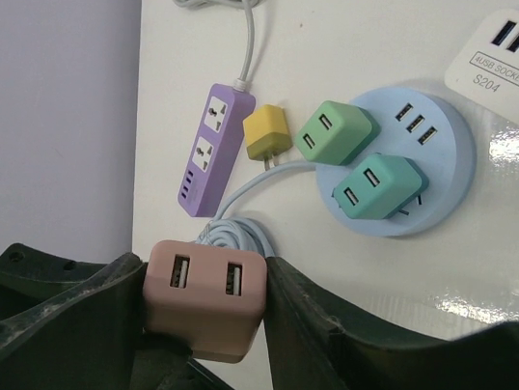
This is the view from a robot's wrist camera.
Which side of the teal plug near (385, 182) needs a block so the white power strip near (483, 73) can't slide sideways into it, left or right, from the camera's view?
A: left
B: right
Answer:
B
If the picture were rotated 270 degrees clockwise, would the white power strip near (483, 73) appear below or above the teal plug near (385, 182)?
A: above
B: below
Answer:
A
